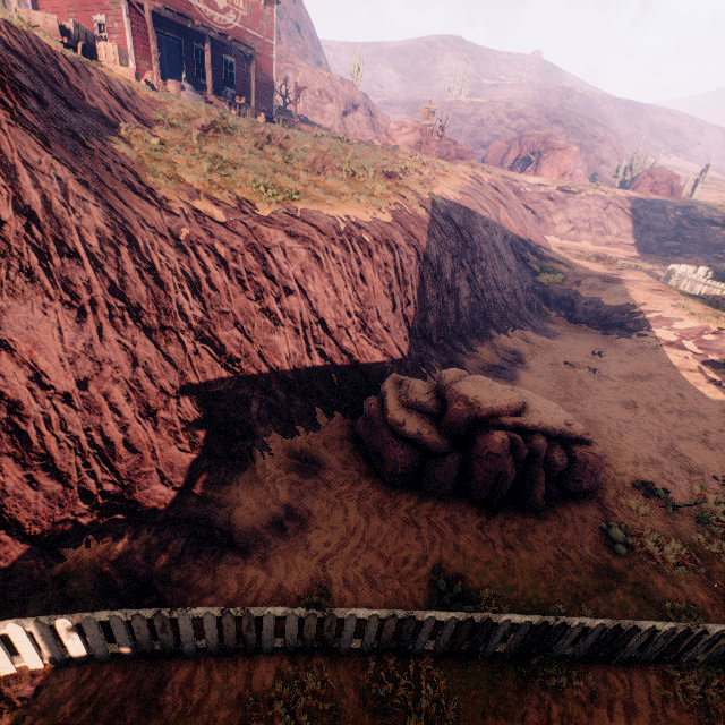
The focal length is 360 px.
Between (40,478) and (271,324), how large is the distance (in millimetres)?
5058

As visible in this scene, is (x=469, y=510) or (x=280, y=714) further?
(x=469, y=510)

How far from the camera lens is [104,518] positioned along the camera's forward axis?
590 centimetres

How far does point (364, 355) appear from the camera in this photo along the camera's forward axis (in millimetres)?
10219

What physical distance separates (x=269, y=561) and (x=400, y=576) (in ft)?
7.14

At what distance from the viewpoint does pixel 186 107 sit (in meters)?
14.1

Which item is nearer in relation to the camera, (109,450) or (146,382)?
(109,450)

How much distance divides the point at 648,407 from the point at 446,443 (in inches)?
363

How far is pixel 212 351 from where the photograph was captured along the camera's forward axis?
7.86 m

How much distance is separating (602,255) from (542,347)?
52.8 ft

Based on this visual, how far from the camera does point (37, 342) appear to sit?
601cm

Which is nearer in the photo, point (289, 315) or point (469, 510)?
point (469, 510)

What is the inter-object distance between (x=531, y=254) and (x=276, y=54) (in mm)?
36076

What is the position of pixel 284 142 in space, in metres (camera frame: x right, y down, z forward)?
(-3.22, -9.15, 15.05)

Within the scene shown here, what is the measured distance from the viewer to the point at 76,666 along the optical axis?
446 centimetres

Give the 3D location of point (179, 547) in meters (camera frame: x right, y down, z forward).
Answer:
(-2.98, 3.02, 5.91)

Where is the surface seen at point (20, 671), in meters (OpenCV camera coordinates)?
(-4.10, 3.71, 4.35)

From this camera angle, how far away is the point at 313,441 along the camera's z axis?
8.49 meters

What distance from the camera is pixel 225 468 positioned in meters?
7.23

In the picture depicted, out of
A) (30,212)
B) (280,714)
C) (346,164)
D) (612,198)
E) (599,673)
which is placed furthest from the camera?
(612,198)

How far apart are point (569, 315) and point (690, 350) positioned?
5.26m

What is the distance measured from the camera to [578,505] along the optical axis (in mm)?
7930

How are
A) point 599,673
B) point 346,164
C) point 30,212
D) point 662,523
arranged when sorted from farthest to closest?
1. point 346,164
2. point 662,523
3. point 30,212
4. point 599,673
